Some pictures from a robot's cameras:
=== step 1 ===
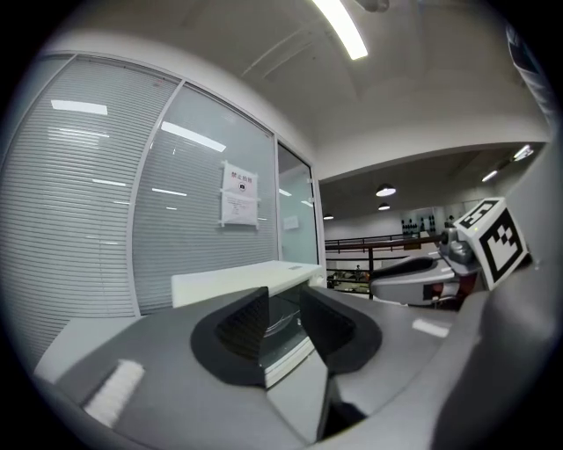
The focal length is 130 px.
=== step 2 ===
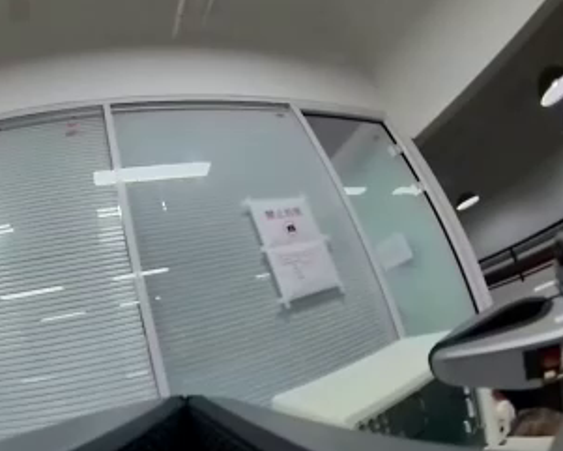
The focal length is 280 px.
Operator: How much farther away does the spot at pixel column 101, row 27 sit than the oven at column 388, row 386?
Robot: It's 99.2 centimeters farther away.
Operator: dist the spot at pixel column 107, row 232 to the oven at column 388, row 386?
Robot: It's about 94.2 centimeters.
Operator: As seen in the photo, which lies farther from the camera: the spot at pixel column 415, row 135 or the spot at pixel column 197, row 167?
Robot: The spot at pixel column 415, row 135 is deeper.
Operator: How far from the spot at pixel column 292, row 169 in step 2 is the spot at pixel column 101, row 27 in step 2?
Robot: Just about 155.7 centimeters.
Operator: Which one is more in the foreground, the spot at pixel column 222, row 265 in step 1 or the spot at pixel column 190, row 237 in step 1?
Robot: The spot at pixel column 190, row 237 in step 1 sits closer.
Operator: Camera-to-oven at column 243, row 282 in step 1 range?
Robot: I'd estimate 28.9 centimeters.
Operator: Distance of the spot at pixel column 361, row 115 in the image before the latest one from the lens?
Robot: Approximately 175.7 centimeters.
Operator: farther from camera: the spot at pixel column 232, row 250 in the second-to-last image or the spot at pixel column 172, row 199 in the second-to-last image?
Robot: The spot at pixel column 232, row 250 in the second-to-last image is further away.
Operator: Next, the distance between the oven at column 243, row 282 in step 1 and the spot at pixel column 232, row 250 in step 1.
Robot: Roughly 62.9 centimeters.
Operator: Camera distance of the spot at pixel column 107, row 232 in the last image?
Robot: Somewhere near 87.2 centimeters.
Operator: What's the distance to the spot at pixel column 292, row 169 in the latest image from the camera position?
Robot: The spot at pixel column 292, row 169 in the latest image sits about 146.1 centimeters away.
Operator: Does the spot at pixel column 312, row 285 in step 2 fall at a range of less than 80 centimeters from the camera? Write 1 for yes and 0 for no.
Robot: 0
